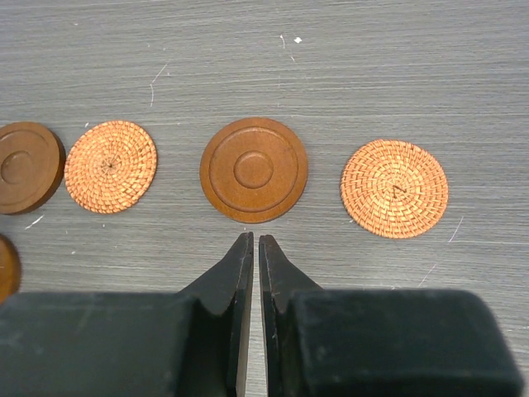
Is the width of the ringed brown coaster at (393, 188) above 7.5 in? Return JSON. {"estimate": false}
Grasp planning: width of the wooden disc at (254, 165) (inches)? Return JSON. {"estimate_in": 4.2}
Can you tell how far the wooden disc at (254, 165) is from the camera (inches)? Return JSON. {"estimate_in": 13.0}
